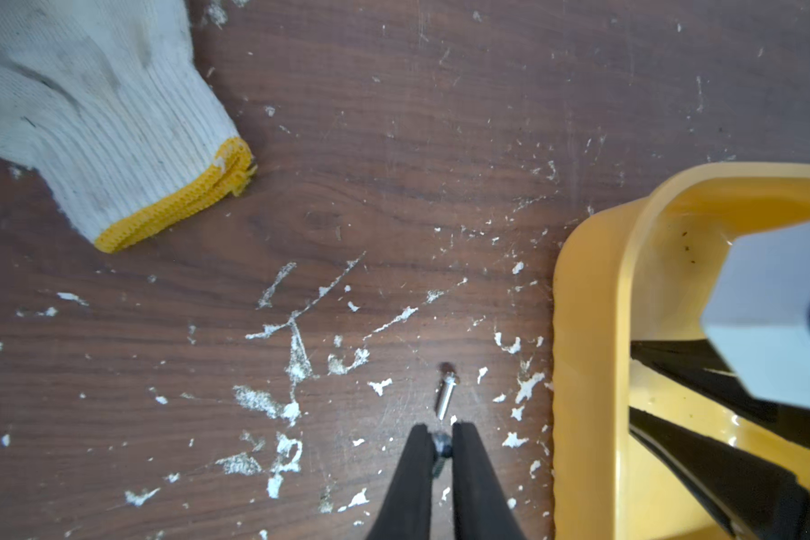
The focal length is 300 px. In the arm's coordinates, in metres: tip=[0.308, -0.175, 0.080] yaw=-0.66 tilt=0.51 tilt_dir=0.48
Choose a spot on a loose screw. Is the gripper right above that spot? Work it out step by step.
Loose screw: at (445, 394)
Where the gripper would land: (407, 366)
Offset right in the image ≈ 0.020 m
Offset up in the image ≈ -0.015 m
Image right, in the arm's axes = (cos(yaw), sin(yaw)) = (cos(-0.66), sin(-0.66)) = (0.790, -0.613)
Image up, in the arm's axes = (-sin(yaw), cos(yaw)) = (0.613, 0.790)
Move = offset right × image right + offset up × image up = 0.020 × (0.790, -0.613) + (-0.015) × (0.613, 0.790) = (0.007, -0.024) m
New position = tip + move = (0.308, -0.175) + (0.007, -0.024) = (0.315, -0.199) m
Length of the move = √(0.007² + (-0.024)²) = 0.025 m
Lined up (within 0.02 m)? 0.025 ≥ 0.02, so no
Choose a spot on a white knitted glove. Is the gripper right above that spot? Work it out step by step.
White knitted glove: at (107, 117)
Where the gripper would land: (407, 366)
Offset right in the image ≈ -0.125 m
Offset up in the image ≈ 0.108 m
Image right, in the arm's axes = (cos(yaw), sin(yaw)) = (cos(-0.66), sin(-0.66)) = (0.790, -0.613)
Image up, in the arm's axes = (-sin(yaw), cos(yaw)) = (0.613, 0.790)
Move = offset right × image right + offset up × image up = -0.125 × (0.790, -0.613) + 0.108 × (0.613, 0.790) = (-0.033, 0.162) m
New position = tip + move = (0.308, -0.175) + (-0.033, 0.162) = (0.275, -0.013) m
Length of the move = √((-0.033)² + 0.162²) = 0.165 m
Lined up (within 0.02 m)? 0.165 ≥ 0.02, so no
